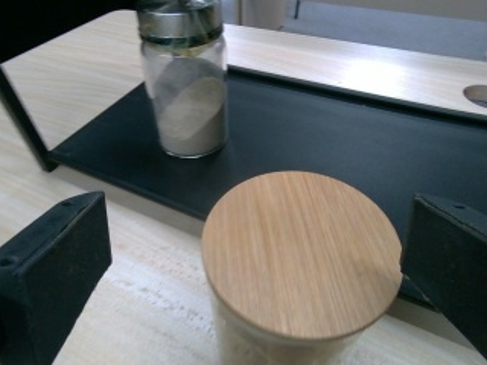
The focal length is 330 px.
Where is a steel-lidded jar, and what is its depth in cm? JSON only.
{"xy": [180, 25], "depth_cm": 24.0}
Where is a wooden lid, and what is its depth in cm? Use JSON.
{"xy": [303, 245], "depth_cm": 15.6}
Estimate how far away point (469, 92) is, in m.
0.419
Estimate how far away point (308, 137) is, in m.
0.345
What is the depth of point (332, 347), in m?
0.133
